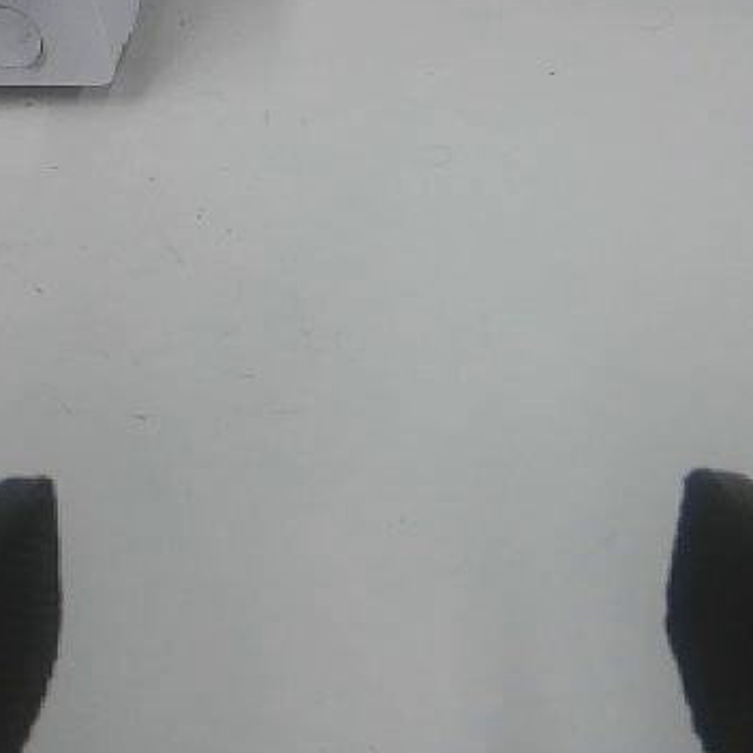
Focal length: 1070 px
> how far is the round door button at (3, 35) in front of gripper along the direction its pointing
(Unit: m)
0.403 m
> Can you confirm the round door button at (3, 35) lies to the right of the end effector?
no
